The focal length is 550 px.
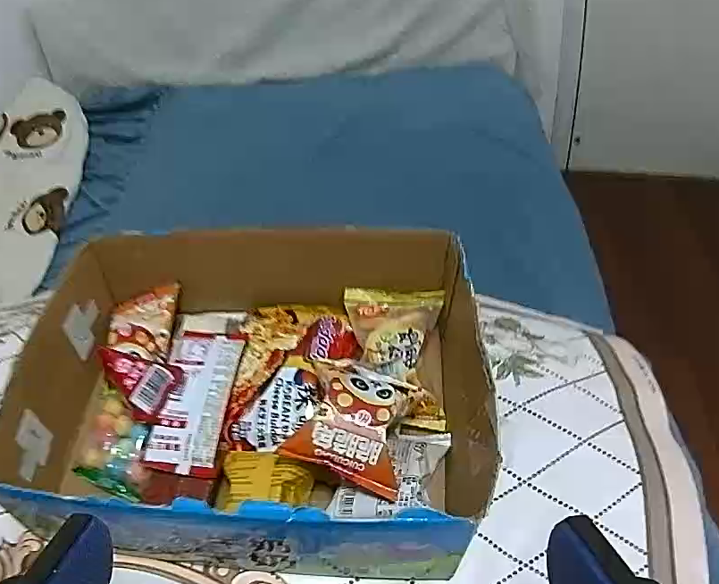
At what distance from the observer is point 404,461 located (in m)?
0.367

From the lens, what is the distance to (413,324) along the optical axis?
17.87 inches

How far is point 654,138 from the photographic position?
1732 mm

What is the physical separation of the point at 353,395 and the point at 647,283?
4.607ft

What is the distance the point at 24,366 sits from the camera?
0.352m

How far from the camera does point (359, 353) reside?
456 mm

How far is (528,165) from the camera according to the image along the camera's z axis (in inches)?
45.97

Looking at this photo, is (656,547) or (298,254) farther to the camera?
(298,254)

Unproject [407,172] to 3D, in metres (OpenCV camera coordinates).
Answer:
(0.104, -0.256, 1.169)

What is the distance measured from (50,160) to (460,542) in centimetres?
134.4

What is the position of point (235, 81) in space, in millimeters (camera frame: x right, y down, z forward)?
(-358, -635, 1545)

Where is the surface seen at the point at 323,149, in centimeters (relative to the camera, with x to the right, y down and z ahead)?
(-7.9, -33.1, 125.7)

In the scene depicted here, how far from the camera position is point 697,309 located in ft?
4.602

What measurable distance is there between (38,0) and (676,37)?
1984 mm

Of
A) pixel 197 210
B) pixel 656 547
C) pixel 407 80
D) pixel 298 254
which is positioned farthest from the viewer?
pixel 407 80

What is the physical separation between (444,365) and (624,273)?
1.276 m

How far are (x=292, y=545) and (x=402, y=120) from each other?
3.853ft

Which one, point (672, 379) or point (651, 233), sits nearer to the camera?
point (672, 379)

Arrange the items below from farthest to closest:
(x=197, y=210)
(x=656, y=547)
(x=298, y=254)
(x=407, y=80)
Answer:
(x=407, y=80)
(x=197, y=210)
(x=298, y=254)
(x=656, y=547)

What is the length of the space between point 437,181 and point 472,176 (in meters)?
0.079

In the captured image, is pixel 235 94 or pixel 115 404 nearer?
pixel 115 404

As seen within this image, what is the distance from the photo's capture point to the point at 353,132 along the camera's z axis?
1.294m

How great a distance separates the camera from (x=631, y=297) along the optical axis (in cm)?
144.1
